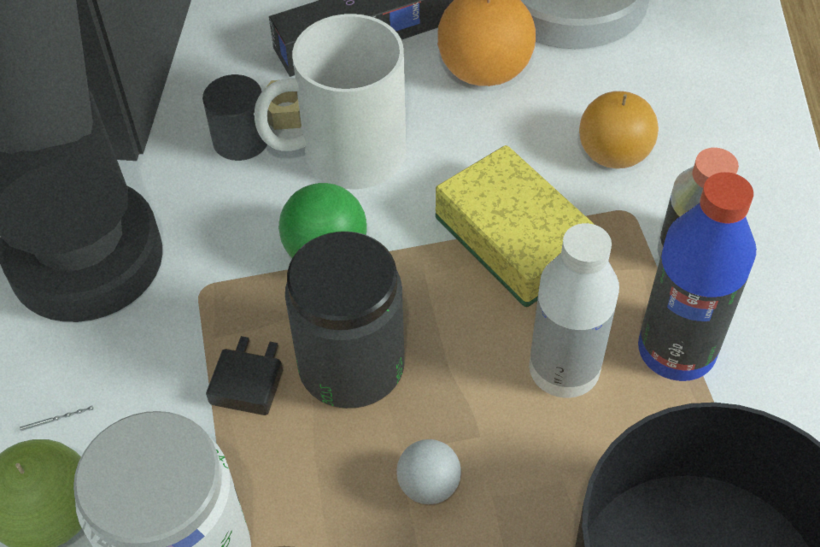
I'd like to know which is nearer the camera: the jar located at (157, 486) or point (546, 8). Answer: The jar located at (157, 486)
Give the depth of point (599, 502) relative to the camera. Give it in millimetres. Answer: Approximately 745 mm
The ball located at (319, 214) is how far from the camera in millimetres? Answer: Approximately 841 mm
What is the distance between the camera and the bottle located at (574, 314) in millimetres? Answer: Approximately 737 mm
At what distance from the camera does point (248, 517) appear in millimetres? Answer: Approximately 772 mm
I'd like the distance from the camera to point (796, 427). Give it in millimetres. Answer: Approximately 699 mm
Depth of point (344, 264) from the viewer in millimetres? Answer: Approximately 750 mm
